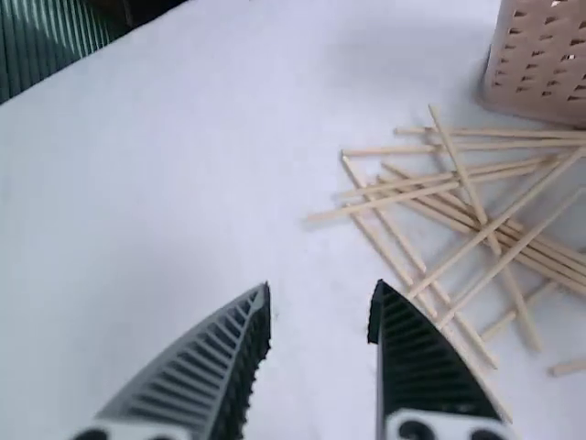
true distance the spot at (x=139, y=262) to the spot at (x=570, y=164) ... 36 centimetres
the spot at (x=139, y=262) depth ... 39 centimetres
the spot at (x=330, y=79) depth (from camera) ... 36 centimetres
